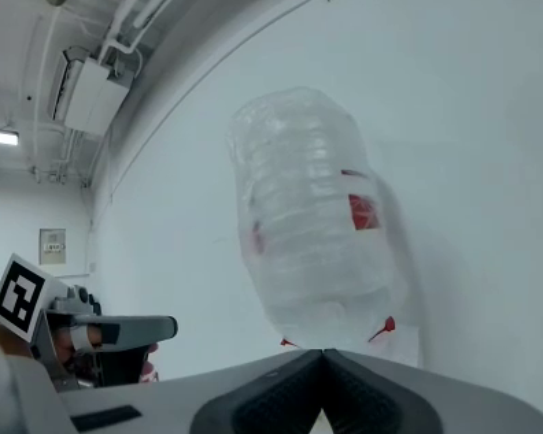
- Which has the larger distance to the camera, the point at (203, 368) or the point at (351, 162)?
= point at (203, 368)
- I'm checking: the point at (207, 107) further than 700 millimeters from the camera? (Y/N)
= Y
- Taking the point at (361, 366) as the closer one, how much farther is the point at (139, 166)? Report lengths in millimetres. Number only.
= 1580
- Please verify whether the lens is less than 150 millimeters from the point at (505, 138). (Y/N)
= N
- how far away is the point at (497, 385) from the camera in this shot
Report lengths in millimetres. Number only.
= 192
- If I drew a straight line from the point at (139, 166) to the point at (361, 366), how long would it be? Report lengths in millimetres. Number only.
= 2001
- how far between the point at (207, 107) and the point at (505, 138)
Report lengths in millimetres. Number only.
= 1203
